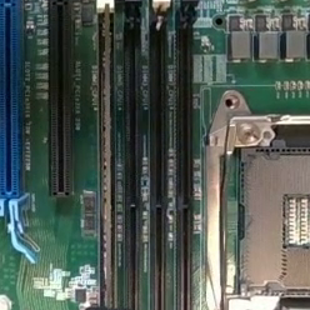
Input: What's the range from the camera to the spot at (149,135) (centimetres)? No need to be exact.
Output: 20 centimetres
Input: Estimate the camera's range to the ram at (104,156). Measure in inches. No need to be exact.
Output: 8 inches
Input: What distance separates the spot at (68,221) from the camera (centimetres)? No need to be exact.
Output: 20 centimetres
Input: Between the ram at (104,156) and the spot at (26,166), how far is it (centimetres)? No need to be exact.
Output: 3 centimetres
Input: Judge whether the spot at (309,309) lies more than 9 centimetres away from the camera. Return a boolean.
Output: True
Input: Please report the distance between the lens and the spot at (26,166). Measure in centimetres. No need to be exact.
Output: 20 centimetres
